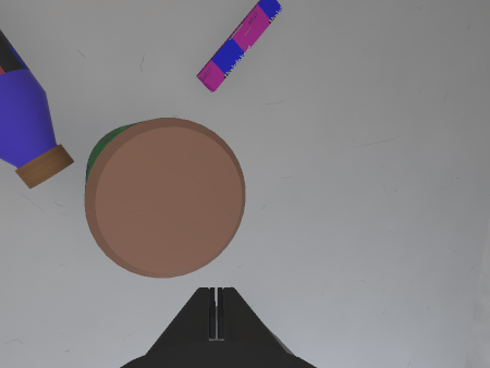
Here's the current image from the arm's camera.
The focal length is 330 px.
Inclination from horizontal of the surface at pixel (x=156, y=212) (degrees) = 0
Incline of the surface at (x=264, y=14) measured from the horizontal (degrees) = 0
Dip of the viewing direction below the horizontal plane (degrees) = 63
